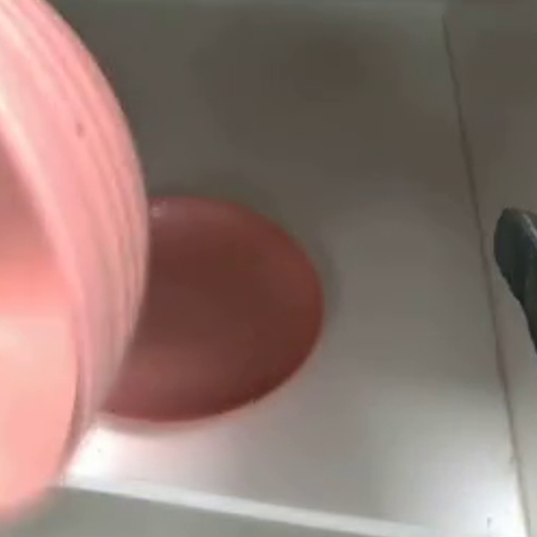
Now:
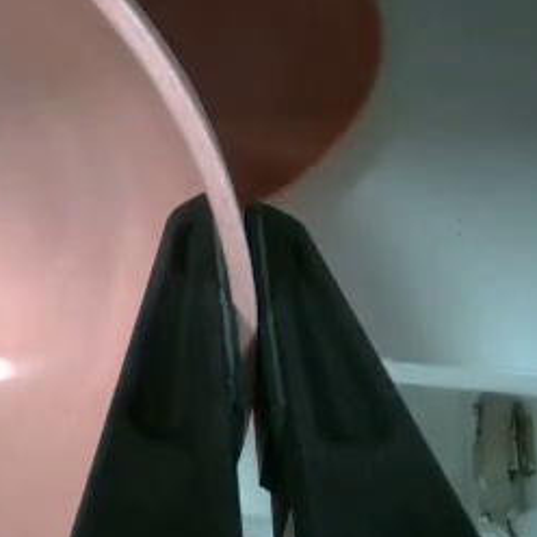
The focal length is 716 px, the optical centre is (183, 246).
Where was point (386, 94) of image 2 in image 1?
[327, 339]
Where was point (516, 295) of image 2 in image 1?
[397, 473]
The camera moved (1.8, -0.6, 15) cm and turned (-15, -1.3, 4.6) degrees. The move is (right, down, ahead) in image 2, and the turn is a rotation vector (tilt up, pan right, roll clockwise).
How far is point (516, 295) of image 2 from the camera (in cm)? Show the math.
Same point in image 1: (397, 473)
Lens distortion: small
With the camera's turn undone = (397, 473) rotated by (15, 1.3, -4.6) degrees = (415, 262)
Disparity in x = 415 − 516 = -101 px
Pixels from centre = 415 − 183 = 232 px
Depth = (focal length × move right − pixels from centre × move ahead) ÷ disparity = (716 × 1.8 − 232 × 15) ÷ (-101) = (1288.8 − 3480) ÷ (-101) = -2191.2 ÷ (-101) = 21.7 cm
